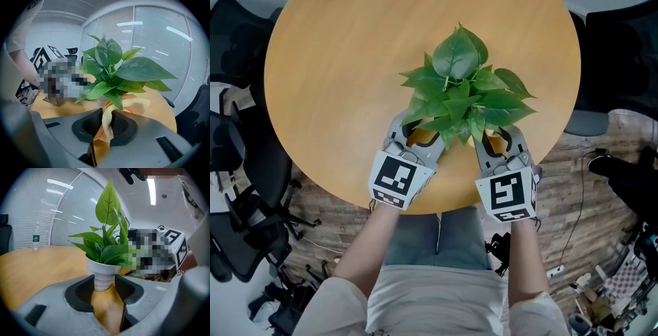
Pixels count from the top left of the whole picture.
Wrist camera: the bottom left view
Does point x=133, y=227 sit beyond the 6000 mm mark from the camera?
No

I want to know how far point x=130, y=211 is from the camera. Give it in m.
Roughly 2.35 m.

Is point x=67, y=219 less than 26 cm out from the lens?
No

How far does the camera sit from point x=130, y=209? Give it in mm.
Its depth is about 2303 mm.

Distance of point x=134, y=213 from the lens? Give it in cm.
About 248 cm.

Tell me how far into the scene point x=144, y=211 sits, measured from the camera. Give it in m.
Close to 2.07 m.

